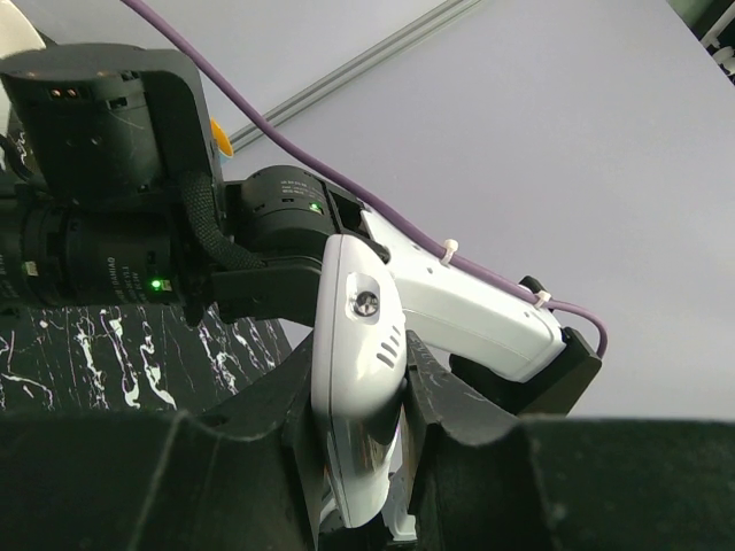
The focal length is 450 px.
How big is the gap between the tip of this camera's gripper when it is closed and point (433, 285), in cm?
12.8

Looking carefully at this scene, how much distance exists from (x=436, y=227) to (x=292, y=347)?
14.45 inches

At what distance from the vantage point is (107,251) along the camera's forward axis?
0.20 meters

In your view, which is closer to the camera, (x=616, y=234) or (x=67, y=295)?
(x=67, y=295)

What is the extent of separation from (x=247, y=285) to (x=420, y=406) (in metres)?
0.14

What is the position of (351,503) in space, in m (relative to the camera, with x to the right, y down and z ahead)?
(-0.004, 0.055, 0.110)

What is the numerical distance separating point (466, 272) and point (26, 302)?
24.6 cm

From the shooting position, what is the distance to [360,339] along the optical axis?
0.290 ft

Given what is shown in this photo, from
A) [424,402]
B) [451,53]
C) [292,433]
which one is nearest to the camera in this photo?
[292,433]

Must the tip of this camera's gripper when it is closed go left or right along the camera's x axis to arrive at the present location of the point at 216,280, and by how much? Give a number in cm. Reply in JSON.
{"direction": "left", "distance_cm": 6.8}

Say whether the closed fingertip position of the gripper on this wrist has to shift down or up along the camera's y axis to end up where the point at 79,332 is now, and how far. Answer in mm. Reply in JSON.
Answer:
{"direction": "down", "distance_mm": 29}

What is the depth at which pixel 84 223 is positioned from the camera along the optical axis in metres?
0.21

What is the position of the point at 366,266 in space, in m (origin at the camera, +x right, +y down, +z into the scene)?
(0.000, -0.003, 0.099)

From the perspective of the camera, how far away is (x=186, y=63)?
0.587 feet

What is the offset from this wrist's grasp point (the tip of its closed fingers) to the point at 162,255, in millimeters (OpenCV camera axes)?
(-94, -31, 58)

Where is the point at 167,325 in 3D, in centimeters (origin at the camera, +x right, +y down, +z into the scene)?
(-24.0, 5.4, 53.0)

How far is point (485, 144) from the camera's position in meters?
0.88

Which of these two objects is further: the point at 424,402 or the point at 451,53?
the point at 451,53

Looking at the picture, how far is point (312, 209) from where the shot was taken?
0.23 m

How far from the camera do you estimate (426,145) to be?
2.977 feet

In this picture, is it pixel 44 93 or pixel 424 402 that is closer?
pixel 424 402

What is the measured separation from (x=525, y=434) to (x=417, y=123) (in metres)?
0.95

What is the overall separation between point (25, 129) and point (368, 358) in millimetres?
165

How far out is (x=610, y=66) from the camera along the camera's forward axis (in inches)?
33.44

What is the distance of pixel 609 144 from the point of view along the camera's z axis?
0.84 m

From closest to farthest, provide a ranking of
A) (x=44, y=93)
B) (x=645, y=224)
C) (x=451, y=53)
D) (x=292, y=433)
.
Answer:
(x=292, y=433)
(x=44, y=93)
(x=645, y=224)
(x=451, y=53)

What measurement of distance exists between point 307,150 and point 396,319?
92.0 centimetres
